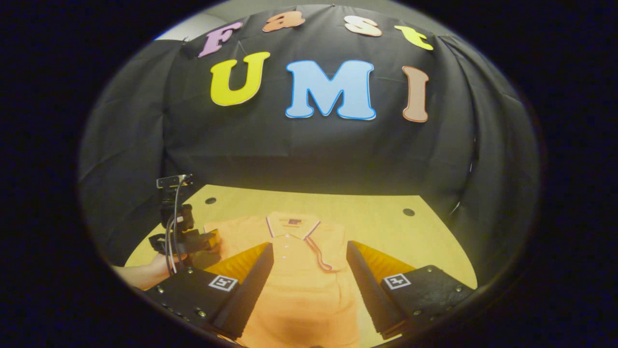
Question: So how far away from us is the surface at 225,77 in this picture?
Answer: The surface at 225,77 sits about 48.8cm away.

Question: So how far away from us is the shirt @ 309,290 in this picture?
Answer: The shirt @ 309,290 sits about 25.1cm away.

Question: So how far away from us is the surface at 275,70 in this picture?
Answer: The surface at 275,70 sits about 48.8cm away.

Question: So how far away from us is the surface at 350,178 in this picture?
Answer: The surface at 350,178 sits about 64.3cm away.

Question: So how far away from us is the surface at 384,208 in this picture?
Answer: The surface at 384,208 sits about 54.3cm away.

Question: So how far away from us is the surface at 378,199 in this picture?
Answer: The surface at 378,199 sits about 60.4cm away.

